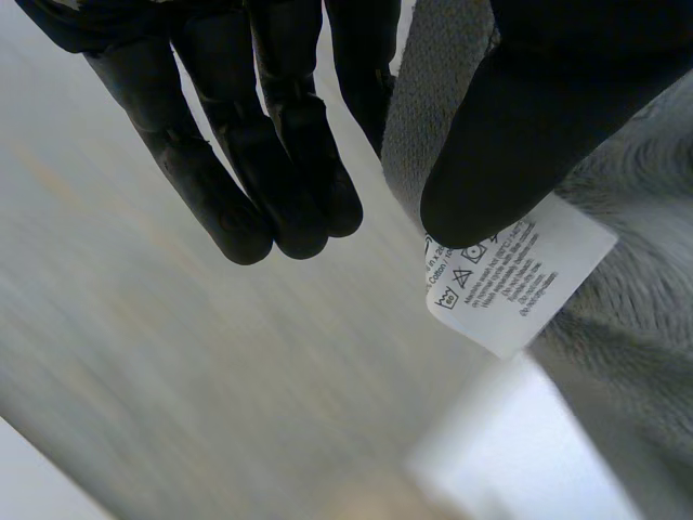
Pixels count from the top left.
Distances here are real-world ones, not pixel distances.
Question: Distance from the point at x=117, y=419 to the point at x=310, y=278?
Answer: 28.9cm.

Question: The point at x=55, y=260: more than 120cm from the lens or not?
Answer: No.

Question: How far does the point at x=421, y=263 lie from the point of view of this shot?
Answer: 58.6cm.

